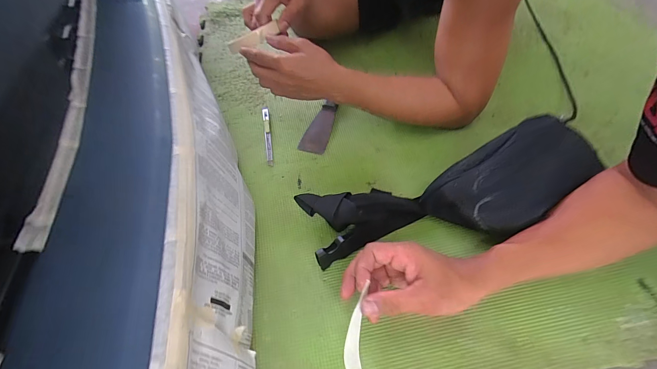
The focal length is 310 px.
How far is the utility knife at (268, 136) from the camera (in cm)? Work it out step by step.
Edges: (265, 107), (270, 166)
True span parallel to the image plane ≈ 10.6 cm
Span in the image = √((270 - 265)² + (166 - 107)²) = 59 px
Depth = focal length · true span / span in the image = 310 · 10.6 / 59 = 55.7 cm
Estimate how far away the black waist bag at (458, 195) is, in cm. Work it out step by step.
Edges: (314, 254), (600, 159)
True span parallel to the image plane ≈ 39.7 cm
Span in the image = √((600 - 314)² + (254 - 159)²) = 301 px
Depth = focal length · true span / span in the image = 310 · 39.7 / 301 = 40.9 cm
